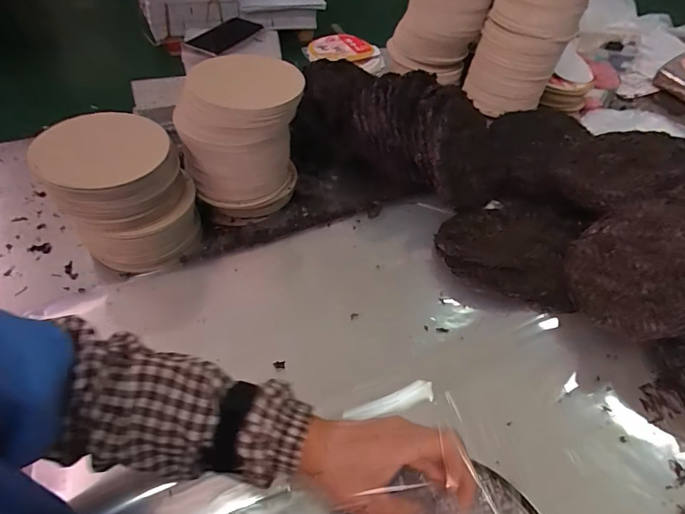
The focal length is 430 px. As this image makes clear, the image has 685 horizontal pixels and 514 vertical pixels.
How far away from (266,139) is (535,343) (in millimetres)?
452

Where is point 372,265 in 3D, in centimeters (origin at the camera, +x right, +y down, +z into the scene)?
(4.6, 1.3, 64.2)

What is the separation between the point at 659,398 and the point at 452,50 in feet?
2.319

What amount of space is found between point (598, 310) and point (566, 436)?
0.575 feet

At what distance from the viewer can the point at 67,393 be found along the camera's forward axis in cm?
32.1

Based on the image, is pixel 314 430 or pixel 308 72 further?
pixel 308 72

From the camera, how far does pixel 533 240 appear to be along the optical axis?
0.661 m

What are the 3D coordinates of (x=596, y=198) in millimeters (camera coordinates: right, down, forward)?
(391, -90, 656)

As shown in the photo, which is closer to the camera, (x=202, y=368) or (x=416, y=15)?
(x=202, y=368)

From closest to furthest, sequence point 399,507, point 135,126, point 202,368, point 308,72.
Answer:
point 399,507 → point 202,368 → point 135,126 → point 308,72

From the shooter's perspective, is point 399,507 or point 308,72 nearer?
point 399,507

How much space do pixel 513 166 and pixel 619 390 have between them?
404 millimetres

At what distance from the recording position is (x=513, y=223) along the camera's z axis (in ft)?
2.258

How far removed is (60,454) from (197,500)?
147 millimetres

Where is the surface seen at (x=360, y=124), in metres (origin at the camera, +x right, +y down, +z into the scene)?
(0.030, -0.218, 0.701)

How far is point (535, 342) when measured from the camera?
22.63 inches

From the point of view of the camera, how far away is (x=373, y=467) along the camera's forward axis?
321mm

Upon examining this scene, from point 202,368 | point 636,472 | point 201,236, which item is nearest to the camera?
point 202,368

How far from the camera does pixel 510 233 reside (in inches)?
26.07

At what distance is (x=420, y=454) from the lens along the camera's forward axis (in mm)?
317

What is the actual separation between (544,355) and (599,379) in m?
0.072

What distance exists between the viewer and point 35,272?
59.1 centimetres

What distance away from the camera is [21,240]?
24.33 inches
